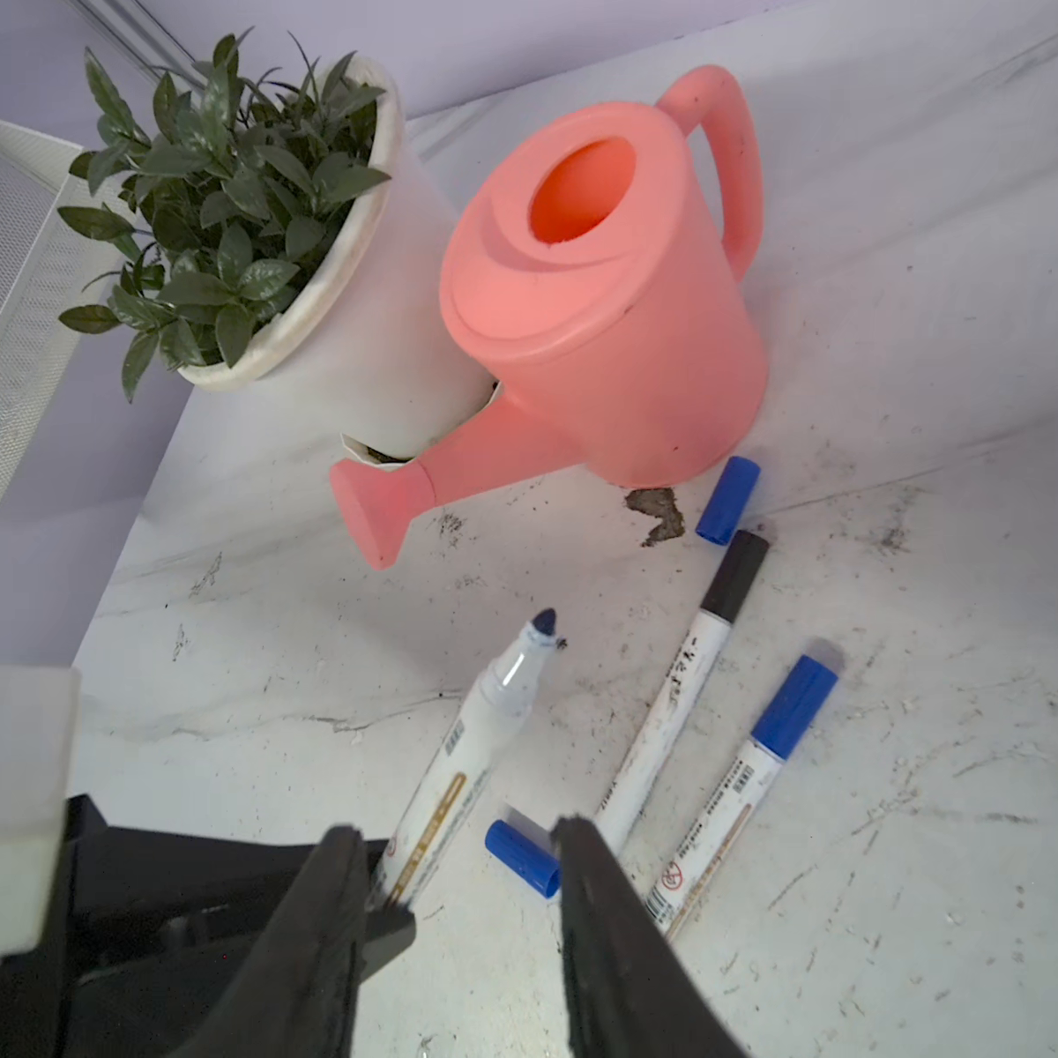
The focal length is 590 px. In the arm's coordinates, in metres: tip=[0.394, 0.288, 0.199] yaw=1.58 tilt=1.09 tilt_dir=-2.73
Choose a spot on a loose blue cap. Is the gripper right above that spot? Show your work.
Loose blue cap: pixel (728, 499)
Spot straight below the gripper: (720, 845)
Offset right in the picture ≈ 0.030 m
Offset up in the picture ≈ 0.119 m
Picture right, in the arm's axes = (cos(yaw), sin(yaw)) = (cos(1.58), sin(1.58)) = (-0.009, 1.000)
Picture up, in the arm's axes = (-sin(yaw), cos(yaw)) = (-1.000, -0.009)
Move = offset right · picture right + offset up · picture up = 0.030 · (-0.009, 1.000) + 0.119 · (-1.000, -0.009) = (-0.119, 0.029) m
Target = tip + move = (0.394, 0.288) + (-0.119, 0.029) = (0.275, 0.317) m
Distance to move = √((-0.119)² + 0.029²) = 0.122 m
Lined up (within 0.02 m)? 0.122 ≥ 0.02, so no
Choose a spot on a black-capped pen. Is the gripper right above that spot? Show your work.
Black-capped pen: pixel (684, 706)
Spot straight below the gripper: (720, 845)
Offset right in the picture ≈ -0.004 m
Offset up in the picture ≈ 0.045 m
Picture right, in the arm's axes = (cos(yaw), sin(yaw)) = (cos(1.58), sin(1.58)) = (-0.009, 1.000)
Picture up, in the arm's axes = (-sin(yaw), cos(yaw)) = (-1.000, -0.009)
Move = offset right · picture right + offset up · picture up = -0.004 · (-0.009, 1.000) + 0.045 · (-1.000, -0.009) = (-0.045, -0.004) m
Target = tip + move = (0.394, 0.288) + (-0.045, -0.004) = (0.349, 0.284) m
Distance to move = √((-0.045)² + (-0.004)²) = 0.045 m
Lined up (within 0.02 m)? 0.045 ≥ 0.02, so no
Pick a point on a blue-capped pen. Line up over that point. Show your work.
Blue-capped pen: pixel (748, 778)
Spot straight below the gripper: (720, 845)
Offset right in the picture ≈ 0.014 m
Offset up in the picture ≈ 0.019 m
Picture right, in the arm's axes = (cos(yaw), sin(yaw)) = (cos(1.58), sin(1.58)) = (-0.009, 1.000)
Picture up, in the arm's axes = (-sin(yaw), cos(yaw)) = (-1.000, -0.009)
Move = offset right · picture right + offset up · picture up = 0.014 · (-0.009, 1.000) + 0.019 · (-1.000, -0.009) = (-0.019, 0.014) m
Target = tip + move = (0.394, 0.288) + (-0.019, 0.014) = (0.375, 0.302) m
Distance to move = √((-0.019)² + 0.014²) = 0.024 m
Lined up already (within 0.02 m)? 0.024 ≥ 0.02, so no
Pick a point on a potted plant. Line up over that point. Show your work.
Potted plant: pixel (239, 210)
Spot straight below the gripper: (720, 845)
Offset right in the picture ≈ -0.092 m
Offset up in the picture ≈ 0.207 m
Picture right, in the arm's axes = (cos(yaw), sin(yaw)) = (cos(1.58), sin(1.58)) = (-0.009, 1.000)
Picture up, in the arm's axes = (-sin(yaw), cos(yaw)) = (-1.000, -0.009)
Move = offset right · picture right + offset up · picture up = -0.092 · (-0.009, 1.000) + 0.207 · (-1.000, -0.009) = (-0.206, -0.094) m
Target = tip + move = (0.394, 0.288) + (-0.206, -0.094) = (0.188, 0.194) m
Distance to move = √((-0.206)² + (-0.094)²) = 0.226 m
Lined up already (within 0.02 m)? 0.226 ≥ 0.02, so no
